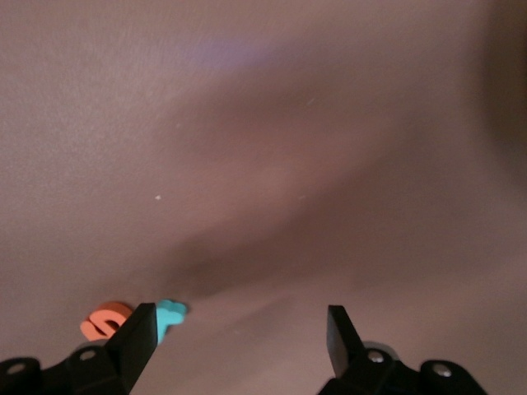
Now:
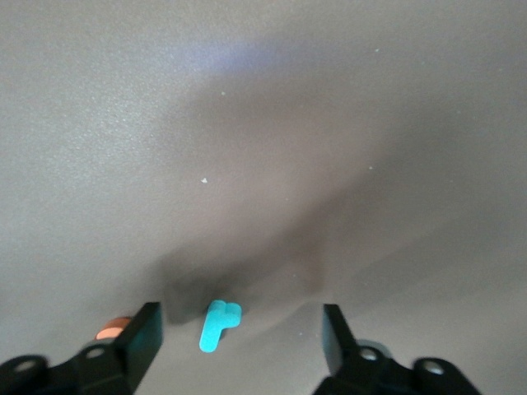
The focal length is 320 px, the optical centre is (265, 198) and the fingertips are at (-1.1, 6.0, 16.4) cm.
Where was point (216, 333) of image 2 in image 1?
[160, 328]
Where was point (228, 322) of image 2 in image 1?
[171, 319]
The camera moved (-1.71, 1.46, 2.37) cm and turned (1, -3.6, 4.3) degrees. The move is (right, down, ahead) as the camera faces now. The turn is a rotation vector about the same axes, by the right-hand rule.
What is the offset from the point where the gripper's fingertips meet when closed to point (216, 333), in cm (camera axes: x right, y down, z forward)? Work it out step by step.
Match in image 1: (160, 328)
Lens distortion: small
Corrected for the turn = (160, 328) rotated by (-1, 3.6, -4.3) degrees = (191, 339)
Shift in x = 191 − 216 = -25 px
Pixels from centre = 191 − 265 = -74 px
Depth = (focal length × move right − pixels from centre × move ahead) / shift = (320 × (-1.71) − (-74) × 2.37) / (-25) = (-547.2 − (-175.38)) / (-25) = -371.82 / (-25) = 14.9 cm
Right of the camera = (x − centre x) × depth / focal length = (216 − 265) × 14.9 / 320 = -2.3 cm
Down from the camera = (y − centre y) × depth / focal length = (333 − 198) × 14.9 / 320 = 6.3 cm
Offset = (right, down, depth) − fingertips = (-2.3, 6.3, 14.9) − (-1.1, 6.0, 16.4) = (-1.2, 0.3, -1.5) cm
Between the fingers? yes
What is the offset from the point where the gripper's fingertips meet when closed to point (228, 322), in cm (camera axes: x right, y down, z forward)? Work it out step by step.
Match in image 1: (171, 319)
Lens distortion: small
Corrected for the turn = (171, 319) rotated by (-1, 3.6, -4.3) degrees = (201, 329)
Shift in x = 201 − 228 = -27 px
Pixels from centre = 201 − 265 = -64 px
Depth = (focal length × move right − pixels from centre × move ahead) / shift = (320 × (-1.71) − (-64) × 2.37) / (-27) = (-547.2 − (-151.68)) / (-27) = -395.52 / (-27) = 14.6 cm
Right of the camera = (x − centre x) × depth / focal length = (228 − 265) × 14.6 / 320 = -1.7 cm
Down from the camera = (y − centre y) × depth / focal length = (322 − 198) × 14.6 / 320 = 5.7 cm
Offset = (right, down, depth) − fingertips = (-1.7, 5.7, 14.6) − (-1.1, 6.0, 16.4) = (-0.6, -0.3, -1.8) cm
Between the fingers? yes
